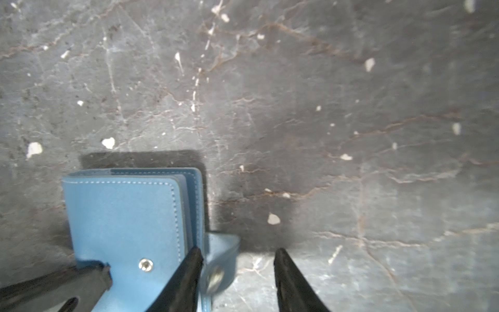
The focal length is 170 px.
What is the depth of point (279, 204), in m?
0.110
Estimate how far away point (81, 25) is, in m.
0.098
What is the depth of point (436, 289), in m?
0.113
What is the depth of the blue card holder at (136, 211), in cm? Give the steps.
True size ≈ 10.3 cm
Edges: (72, 240), (239, 239)
Apparent size = √((239 − 72)² + (240 − 239)²) = 167 px
Depth = focal length × true size ÷ apparent size = 170 × 10.3 ÷ 167 = 10.5 cm
